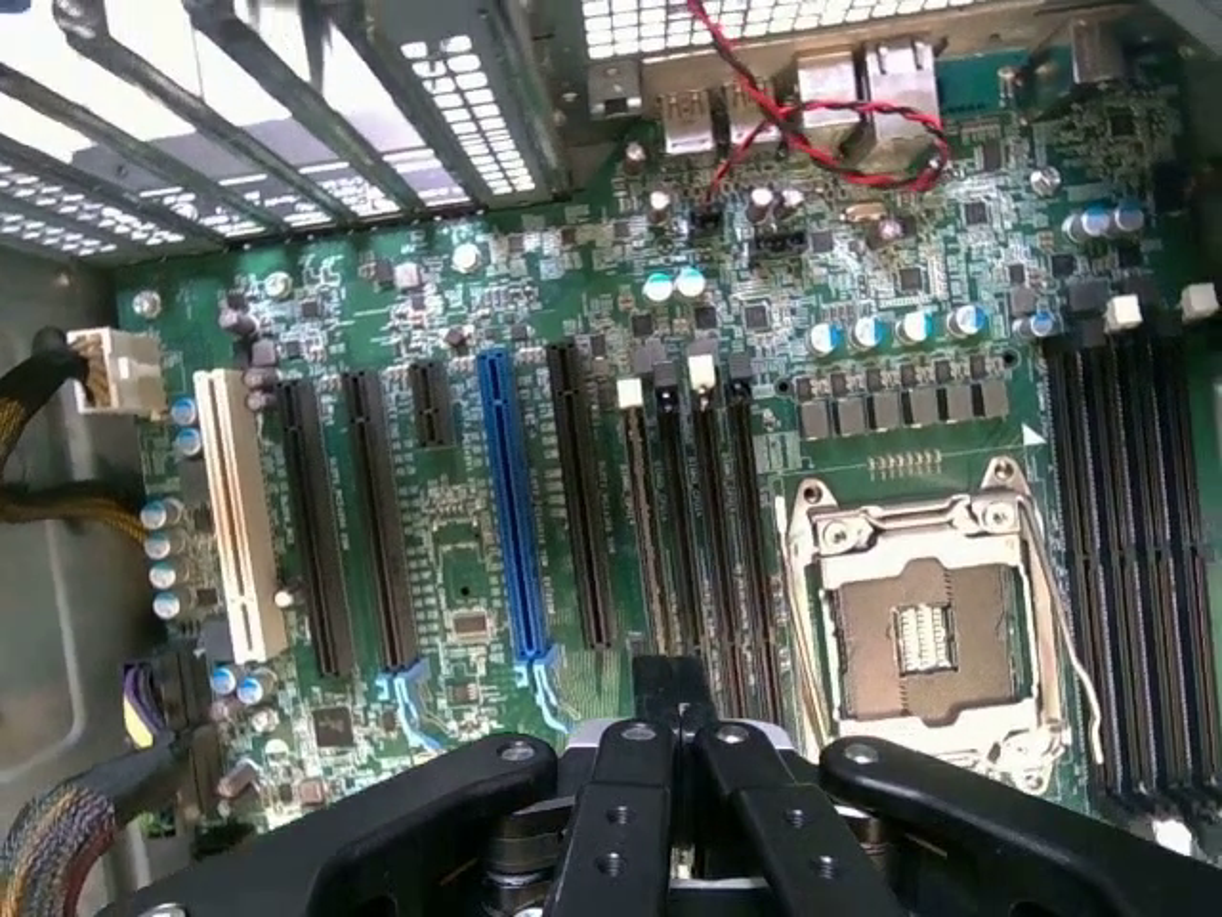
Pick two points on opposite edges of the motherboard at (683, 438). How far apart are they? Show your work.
Actual size ≈ 28.0 cm
Endpoints: (141, 451), (1073, 430)
Size in the image = √((1073 − 141)² + (451 − 430)²) = 932 px
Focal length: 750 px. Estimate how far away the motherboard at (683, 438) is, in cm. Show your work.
Depth = focal length × actual size ÷ size in the image = 750 × 28.0 ÷ 932 = 22.5 cm
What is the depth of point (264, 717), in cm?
23.2
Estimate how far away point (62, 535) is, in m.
0.21
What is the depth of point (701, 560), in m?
0.22
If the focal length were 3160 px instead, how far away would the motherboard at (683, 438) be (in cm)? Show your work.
Depth = focal length × actual size ÷ size in the image = 3160 × 28.0 ÷ 932 = 94.9 cm
